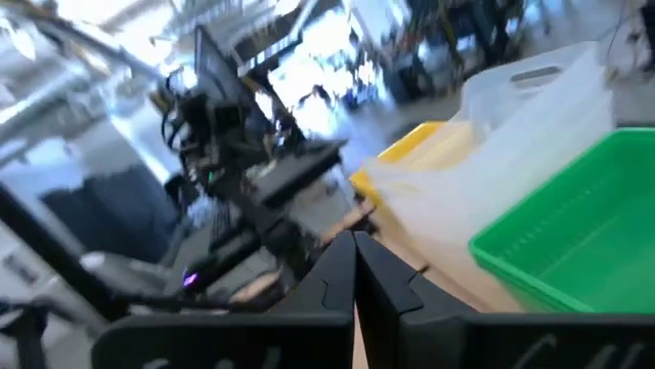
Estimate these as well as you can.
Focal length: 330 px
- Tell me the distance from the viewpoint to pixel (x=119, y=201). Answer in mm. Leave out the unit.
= 4123
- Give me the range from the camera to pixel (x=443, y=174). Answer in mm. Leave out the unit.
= 250
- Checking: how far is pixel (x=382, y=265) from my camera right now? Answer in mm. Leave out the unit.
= 80
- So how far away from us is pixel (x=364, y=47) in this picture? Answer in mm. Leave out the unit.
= 4435
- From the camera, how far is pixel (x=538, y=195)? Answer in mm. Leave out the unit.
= 243
